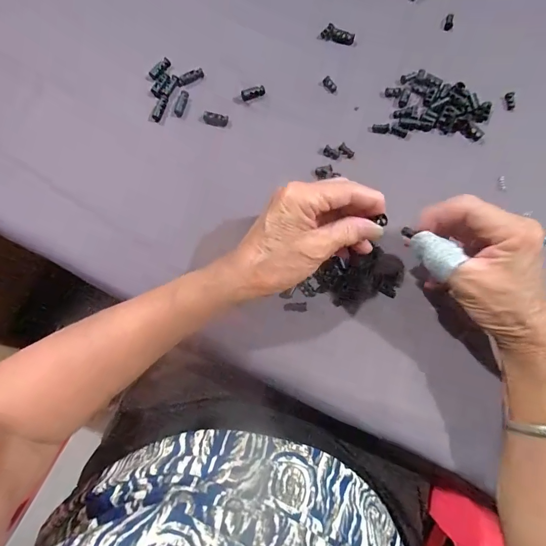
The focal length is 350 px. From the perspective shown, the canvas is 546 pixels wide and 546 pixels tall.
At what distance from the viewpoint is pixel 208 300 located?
251 mm

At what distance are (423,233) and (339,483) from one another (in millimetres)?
215

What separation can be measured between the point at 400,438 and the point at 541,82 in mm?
445

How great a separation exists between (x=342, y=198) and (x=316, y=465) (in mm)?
218

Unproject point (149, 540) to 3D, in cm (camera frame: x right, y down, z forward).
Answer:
(-7.1, 15.3, 20.0)

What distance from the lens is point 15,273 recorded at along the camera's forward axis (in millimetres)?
761

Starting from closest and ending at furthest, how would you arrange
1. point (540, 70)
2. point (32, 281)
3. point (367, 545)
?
point (367, 545)
point (540, 70)
point (32, 281)

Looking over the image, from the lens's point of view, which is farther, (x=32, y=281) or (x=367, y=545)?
(x=32, y=281)

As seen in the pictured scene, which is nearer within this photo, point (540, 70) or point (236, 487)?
point (236, 487)

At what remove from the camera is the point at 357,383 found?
30.8cm

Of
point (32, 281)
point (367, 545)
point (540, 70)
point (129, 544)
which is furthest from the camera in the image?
point (32, 281)

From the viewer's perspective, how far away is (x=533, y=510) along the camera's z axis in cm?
25.7

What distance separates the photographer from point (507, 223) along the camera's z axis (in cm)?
23.8

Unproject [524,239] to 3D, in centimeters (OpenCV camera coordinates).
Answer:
(16.9, -2.2, 23.6)

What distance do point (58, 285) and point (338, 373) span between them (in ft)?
2.62

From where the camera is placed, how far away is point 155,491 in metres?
0.27

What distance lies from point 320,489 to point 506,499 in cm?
14.4

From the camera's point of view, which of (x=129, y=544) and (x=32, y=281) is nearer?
(x=129, y=544)

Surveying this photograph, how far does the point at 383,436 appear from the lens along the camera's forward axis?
0.983 ft

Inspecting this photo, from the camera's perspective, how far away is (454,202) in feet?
0.83

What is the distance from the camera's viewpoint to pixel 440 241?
9.94 inches

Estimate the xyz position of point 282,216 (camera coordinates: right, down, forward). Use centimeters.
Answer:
(0.7, -4.0, 24.5)
